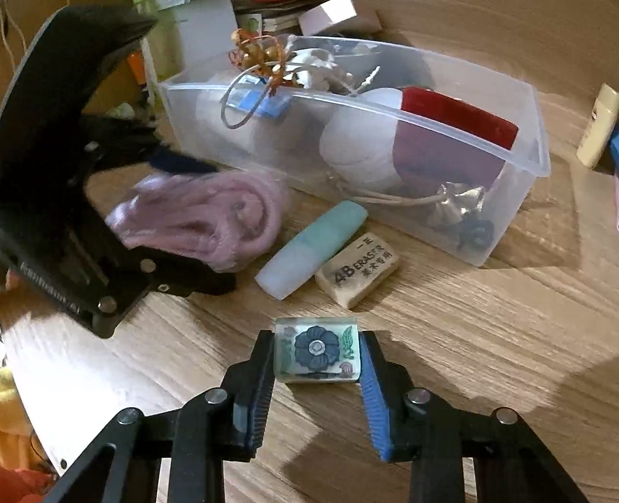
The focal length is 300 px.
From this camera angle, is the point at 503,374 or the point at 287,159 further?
the point at 287,159

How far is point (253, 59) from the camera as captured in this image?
0.178m

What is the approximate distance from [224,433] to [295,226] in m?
0.132

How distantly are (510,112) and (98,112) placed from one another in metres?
0.540

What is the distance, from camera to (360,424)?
0.105 m

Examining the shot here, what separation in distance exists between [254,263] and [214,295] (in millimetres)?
29

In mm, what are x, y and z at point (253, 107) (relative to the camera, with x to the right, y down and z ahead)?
(-30, -78, 144)

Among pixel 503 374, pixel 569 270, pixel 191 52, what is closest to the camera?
pixel 503 374

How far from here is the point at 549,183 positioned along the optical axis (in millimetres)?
194

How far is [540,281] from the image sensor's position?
0.137m

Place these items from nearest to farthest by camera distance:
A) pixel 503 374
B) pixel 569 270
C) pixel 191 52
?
pixel 503 374
pixel 569 270
pixel 191 52

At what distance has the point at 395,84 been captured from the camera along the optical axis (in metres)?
0.243

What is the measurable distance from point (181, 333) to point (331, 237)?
94 mm

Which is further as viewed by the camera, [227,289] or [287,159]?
[287,159]

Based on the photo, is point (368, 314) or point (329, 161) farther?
point (329, 161)

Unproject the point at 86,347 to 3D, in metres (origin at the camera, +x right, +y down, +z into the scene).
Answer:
(-0.135, 0.056, 0.134)

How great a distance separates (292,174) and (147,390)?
155 millimetres

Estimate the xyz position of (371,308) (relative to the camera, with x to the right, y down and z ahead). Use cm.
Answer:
(3.0, 2.7, 13.9)

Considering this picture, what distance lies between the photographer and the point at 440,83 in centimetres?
21.5

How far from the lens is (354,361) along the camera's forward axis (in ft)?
0.372

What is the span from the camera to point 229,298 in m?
0.150

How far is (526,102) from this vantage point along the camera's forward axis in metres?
0.165

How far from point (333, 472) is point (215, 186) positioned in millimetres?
160
